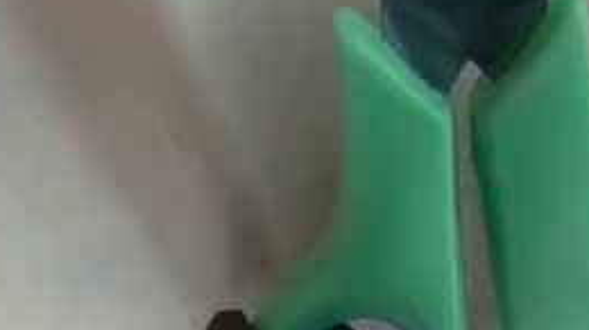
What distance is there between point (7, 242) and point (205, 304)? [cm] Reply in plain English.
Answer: Straight line: 3.3 centimeters.
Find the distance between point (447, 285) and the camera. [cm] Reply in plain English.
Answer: 9.6 centimeters from the camera.
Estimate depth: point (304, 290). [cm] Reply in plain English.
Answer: 9.7 centimeters from the camera.
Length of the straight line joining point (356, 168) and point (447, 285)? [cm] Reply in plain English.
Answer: approx 2.0 centimeters
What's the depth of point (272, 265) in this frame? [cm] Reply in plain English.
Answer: 11.4 centimeters.
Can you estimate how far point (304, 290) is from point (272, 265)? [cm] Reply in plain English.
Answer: The distance is about 1.7 centimeters.
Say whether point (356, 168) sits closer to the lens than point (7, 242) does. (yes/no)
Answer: yes
